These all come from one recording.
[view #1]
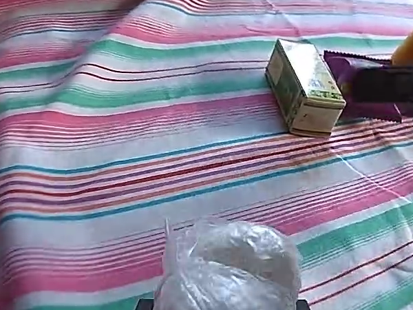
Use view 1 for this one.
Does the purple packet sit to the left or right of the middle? right
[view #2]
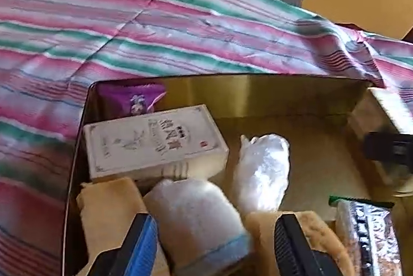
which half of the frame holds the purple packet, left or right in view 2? left
